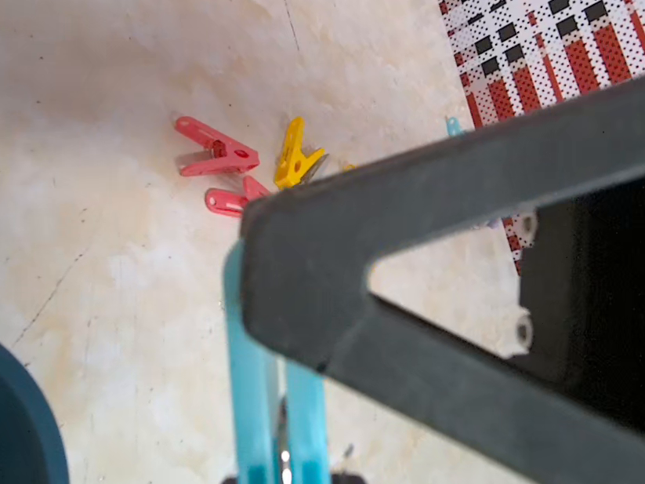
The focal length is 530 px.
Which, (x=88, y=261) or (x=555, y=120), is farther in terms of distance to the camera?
(x=88, y=261)

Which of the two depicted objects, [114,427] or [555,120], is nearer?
[555,120]

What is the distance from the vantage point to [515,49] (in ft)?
2.31

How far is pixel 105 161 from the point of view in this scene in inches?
9.57

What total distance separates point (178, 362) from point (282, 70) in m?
0.22

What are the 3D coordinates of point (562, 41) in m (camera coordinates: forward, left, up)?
(0.674, -0.300, 0.239)

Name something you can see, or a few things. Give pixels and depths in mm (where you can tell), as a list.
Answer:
- light blue peg (253, 392)
- bare table (59, 67): 235 mm

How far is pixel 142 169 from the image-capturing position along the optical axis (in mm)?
258

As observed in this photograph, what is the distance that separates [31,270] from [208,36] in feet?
0.59

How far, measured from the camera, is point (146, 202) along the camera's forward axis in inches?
10.07

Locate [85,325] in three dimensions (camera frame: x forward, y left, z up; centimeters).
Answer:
(21.7, 10.0, -3.2)

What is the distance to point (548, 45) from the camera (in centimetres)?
68.2

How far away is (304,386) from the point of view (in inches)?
3.06

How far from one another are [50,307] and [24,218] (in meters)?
0.04

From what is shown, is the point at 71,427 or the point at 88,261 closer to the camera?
the point at 71,427

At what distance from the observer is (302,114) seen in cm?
38.0

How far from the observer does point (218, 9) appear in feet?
1.10

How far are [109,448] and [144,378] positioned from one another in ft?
0.10
